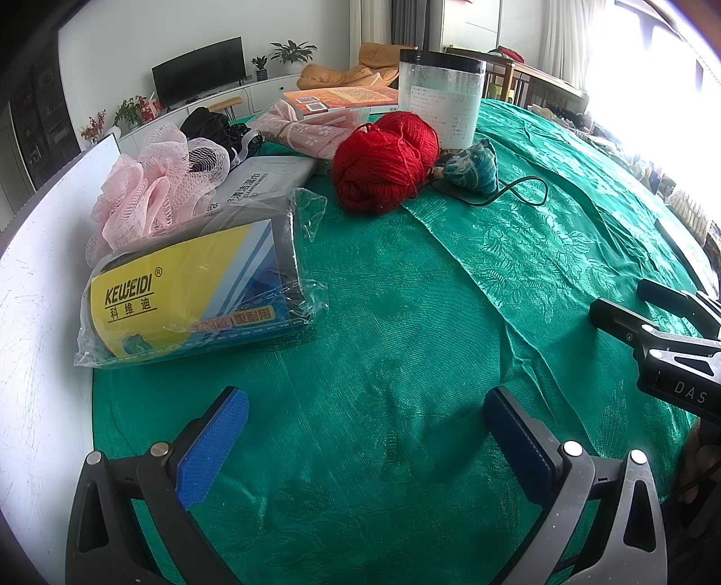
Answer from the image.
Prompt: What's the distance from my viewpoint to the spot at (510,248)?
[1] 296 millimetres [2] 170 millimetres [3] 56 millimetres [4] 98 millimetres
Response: [2] 170 millimetres

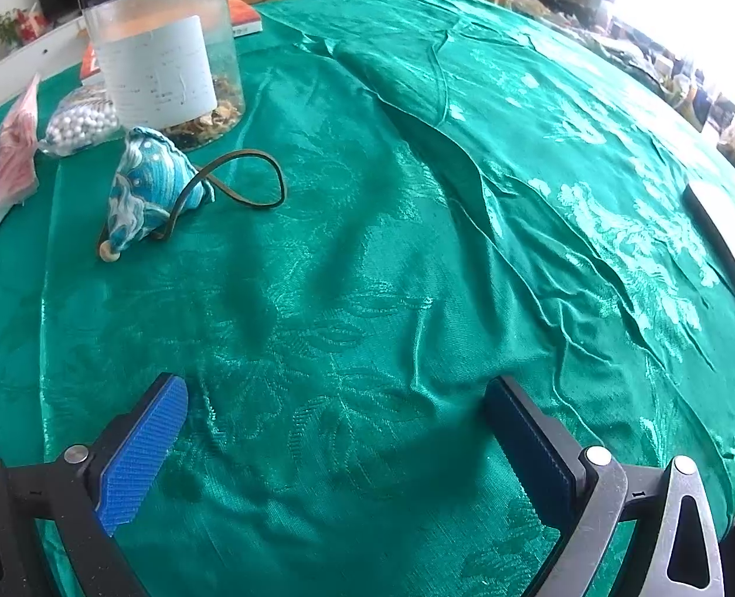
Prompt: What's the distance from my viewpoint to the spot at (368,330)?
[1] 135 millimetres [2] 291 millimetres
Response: [1] 135 millimetres

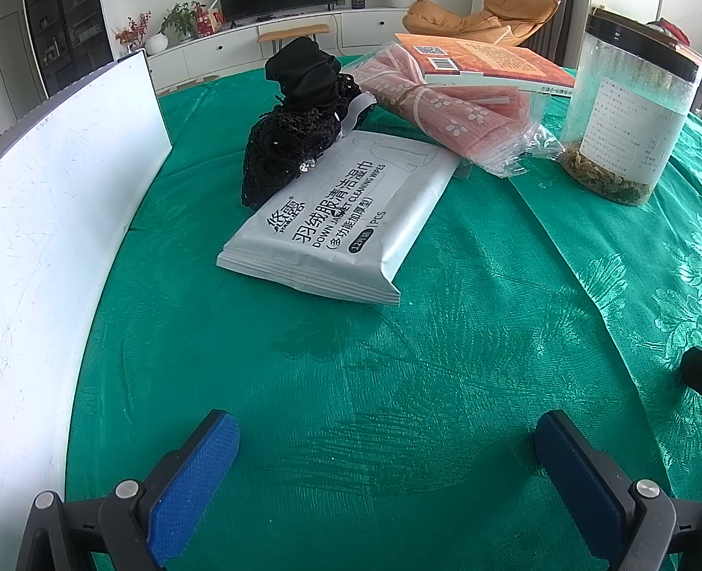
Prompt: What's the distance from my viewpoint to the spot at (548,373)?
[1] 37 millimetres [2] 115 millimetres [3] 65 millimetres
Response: [2] 115 millimetres

